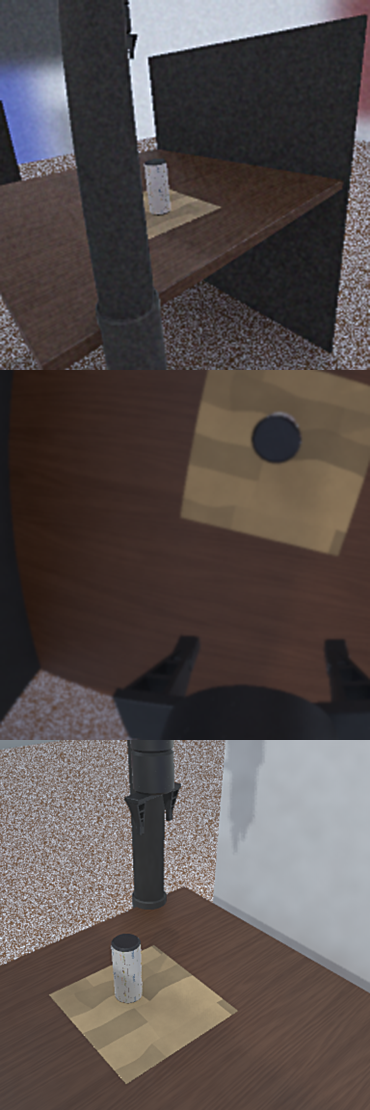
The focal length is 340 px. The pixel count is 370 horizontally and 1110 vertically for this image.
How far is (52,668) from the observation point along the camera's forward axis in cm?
83.3

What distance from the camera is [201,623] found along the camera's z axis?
0.62m

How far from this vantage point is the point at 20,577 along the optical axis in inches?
28.28

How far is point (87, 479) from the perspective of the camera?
56.4 cm

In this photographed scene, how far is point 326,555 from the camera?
0.50 metres
